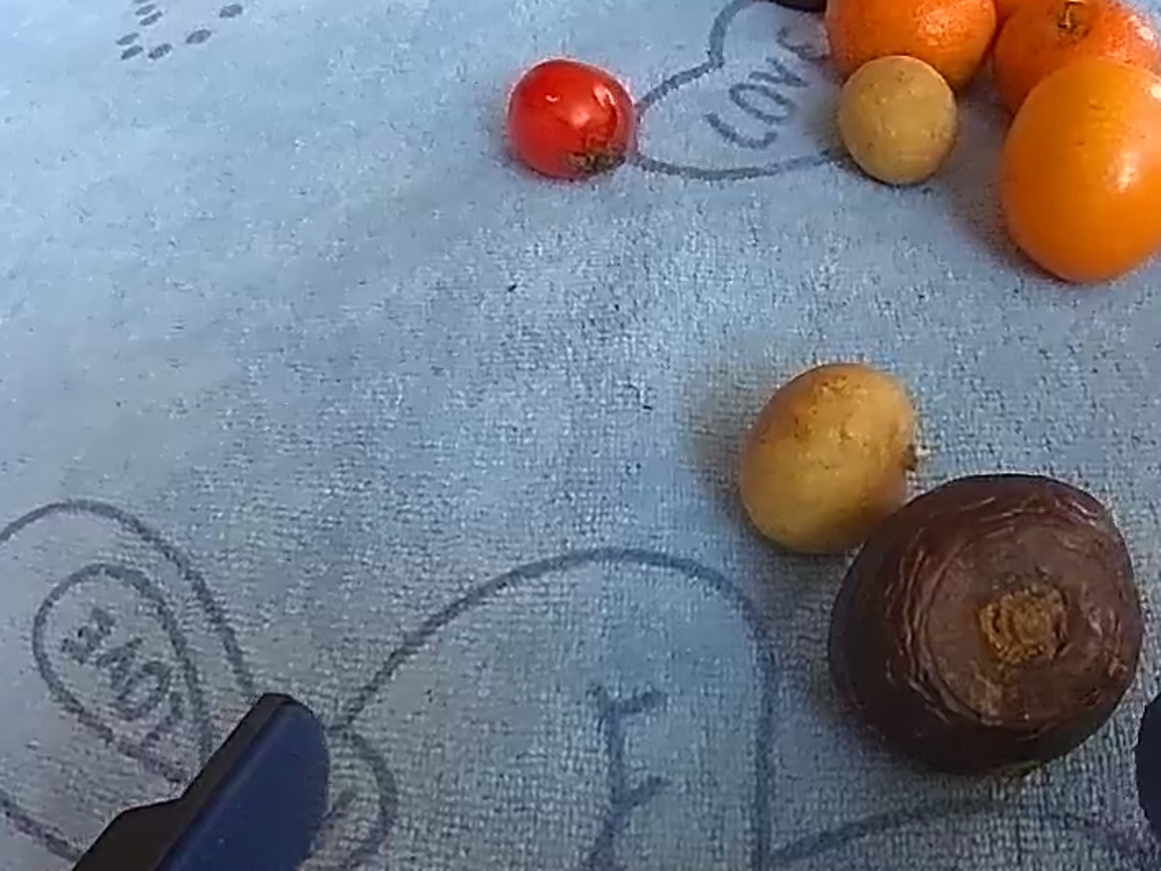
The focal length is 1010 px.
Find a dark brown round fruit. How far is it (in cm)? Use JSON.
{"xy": [984, 612], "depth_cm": 12.2}
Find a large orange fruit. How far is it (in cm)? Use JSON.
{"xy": [1092, 166], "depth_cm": 16.9}
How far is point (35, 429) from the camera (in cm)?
17.0
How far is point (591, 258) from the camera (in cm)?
19.5
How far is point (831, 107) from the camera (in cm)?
22.6
